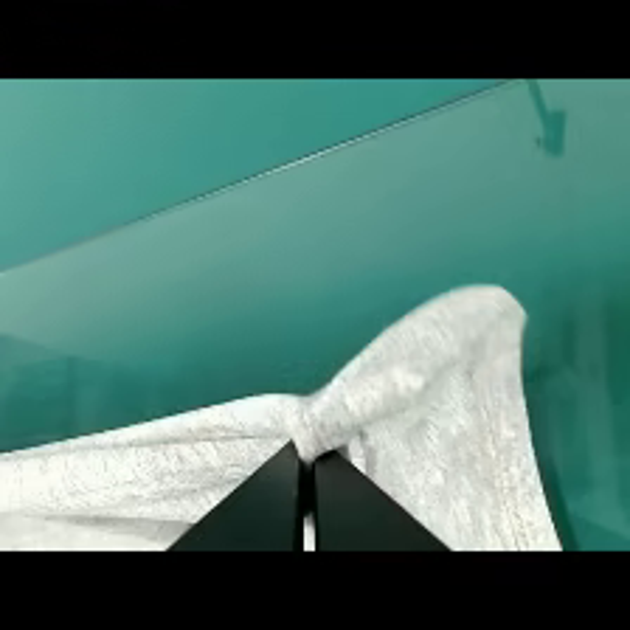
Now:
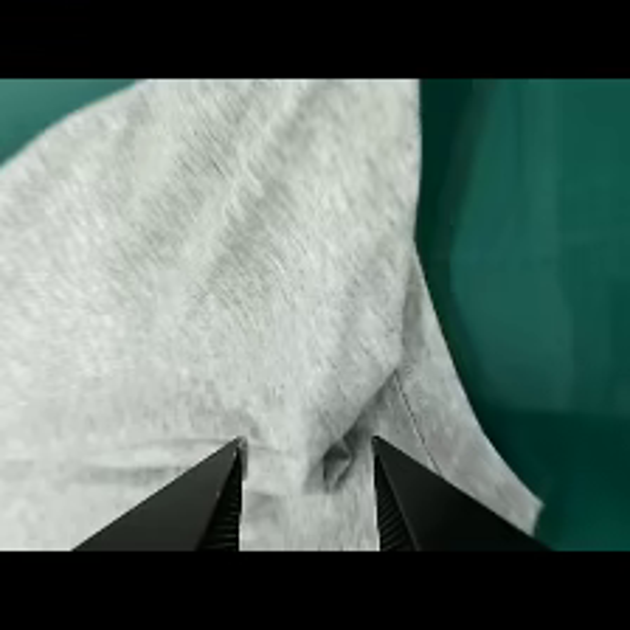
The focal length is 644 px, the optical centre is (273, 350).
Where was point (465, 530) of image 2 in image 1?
on the gripper
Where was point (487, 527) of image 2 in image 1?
on the gripper
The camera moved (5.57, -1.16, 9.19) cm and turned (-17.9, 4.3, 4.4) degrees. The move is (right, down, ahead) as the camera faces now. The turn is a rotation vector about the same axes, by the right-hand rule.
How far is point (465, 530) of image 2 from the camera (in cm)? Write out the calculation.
Match in image 1: it moves with the camera, so can't triangulate
Depth by eye ≈ 11.2 cm
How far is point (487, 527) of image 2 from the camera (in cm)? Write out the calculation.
Match in image 1: it moves with the camera, so can't triangulate
Depth by eye ≈ 11.2 cm
